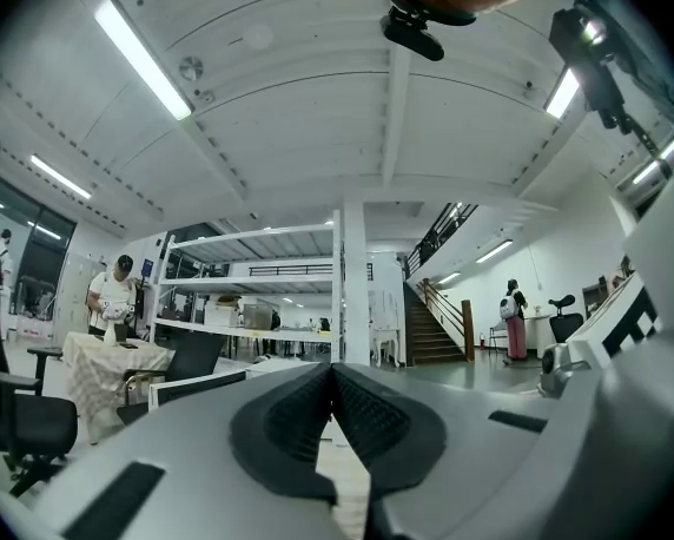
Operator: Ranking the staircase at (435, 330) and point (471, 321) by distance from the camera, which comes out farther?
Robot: the staircase at (435, 330)
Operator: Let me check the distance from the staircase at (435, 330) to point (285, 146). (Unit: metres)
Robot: 4.527 metres
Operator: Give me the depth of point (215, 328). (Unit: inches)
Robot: 47.5 inches
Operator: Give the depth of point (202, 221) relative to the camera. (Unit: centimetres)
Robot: 234.0 centimetres
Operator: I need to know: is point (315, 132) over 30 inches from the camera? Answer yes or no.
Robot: yes
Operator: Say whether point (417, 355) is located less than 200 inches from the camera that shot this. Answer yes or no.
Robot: yes
